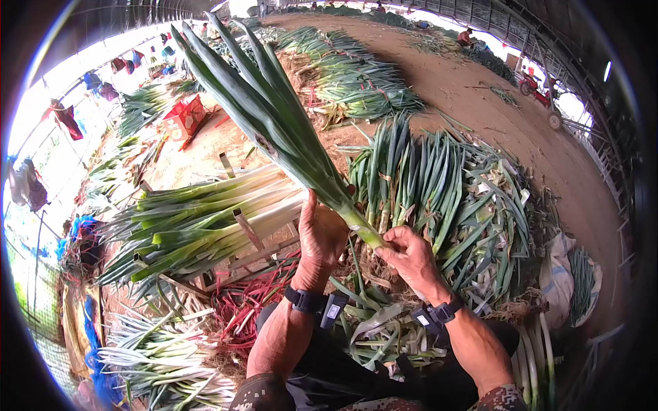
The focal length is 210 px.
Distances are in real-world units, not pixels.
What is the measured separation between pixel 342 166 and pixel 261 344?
1.089 meters

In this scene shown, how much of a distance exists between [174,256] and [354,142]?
3.959ft

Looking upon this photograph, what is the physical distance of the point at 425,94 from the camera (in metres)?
1.857

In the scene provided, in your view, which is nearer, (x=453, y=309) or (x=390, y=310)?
(x=453, y=309)

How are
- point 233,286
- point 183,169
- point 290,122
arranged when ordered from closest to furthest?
point 290,122 → point 233,286 → point 183,169

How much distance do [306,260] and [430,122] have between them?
1.692 meters

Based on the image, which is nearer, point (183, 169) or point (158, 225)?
point (158, 225)

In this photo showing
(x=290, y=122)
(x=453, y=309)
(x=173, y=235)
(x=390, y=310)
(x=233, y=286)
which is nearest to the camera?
(x=453, y=309)

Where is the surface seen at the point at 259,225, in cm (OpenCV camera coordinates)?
(-22.0, 6.9, 67.5)

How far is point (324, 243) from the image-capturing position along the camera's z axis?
0.343 metres

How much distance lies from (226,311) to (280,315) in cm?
63.9

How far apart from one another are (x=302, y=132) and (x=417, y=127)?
4.641 ft

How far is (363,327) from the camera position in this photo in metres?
0.677

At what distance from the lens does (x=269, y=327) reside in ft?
0.977

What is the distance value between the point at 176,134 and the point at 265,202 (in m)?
1.428

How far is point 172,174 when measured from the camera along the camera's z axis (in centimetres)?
123.8

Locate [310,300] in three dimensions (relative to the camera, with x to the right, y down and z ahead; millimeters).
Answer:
(-25, 155, 312)

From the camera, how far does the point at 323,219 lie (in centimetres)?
37.2

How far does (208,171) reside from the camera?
4.035 feet

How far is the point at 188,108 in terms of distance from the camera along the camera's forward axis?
54.75 inches

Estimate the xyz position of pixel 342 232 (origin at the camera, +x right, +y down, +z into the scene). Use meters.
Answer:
(0.029, 0.051, 0.371)

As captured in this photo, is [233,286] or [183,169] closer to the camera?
[233,286]

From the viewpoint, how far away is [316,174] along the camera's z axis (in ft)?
1.104
